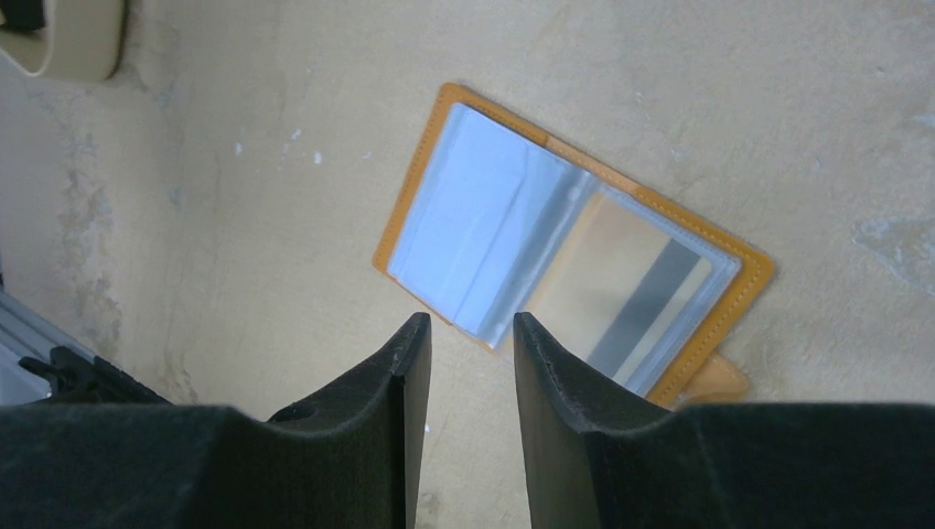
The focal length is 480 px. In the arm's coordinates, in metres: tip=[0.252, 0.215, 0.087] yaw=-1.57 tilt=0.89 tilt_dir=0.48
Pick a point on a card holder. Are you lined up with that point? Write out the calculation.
Card holder: at (524, 230)
Going straight down, the gripper lands at: (557, 286)
Error right in the image ≈ -0.015 m
Error up in the image ≈ 0.025 m
Image right, in the arm's axes = (cos(yaw), sin(yaw)) = (cos(-1.57), sin(-1.57)) = (0.001, -1.000)
Image up, in the arm's axes = (-sin(yaw), cos(yaw)) = (1.000, 0.001)
Move = error right · image right + error up · image up = -0.015 · (0.001, -1.000) + 0.025 · (1.000, 0.001) = (0.025, 0.015) m
Goal = tip + move = (0.252, 0.215) + (0.025, 0.015) = (0.277, 0.230) m
Distance to move = √(0.025² + 0.015²) = 0.029 m
Lined up (within 0.02 m)? 0.029 ≥ 0.02, so no
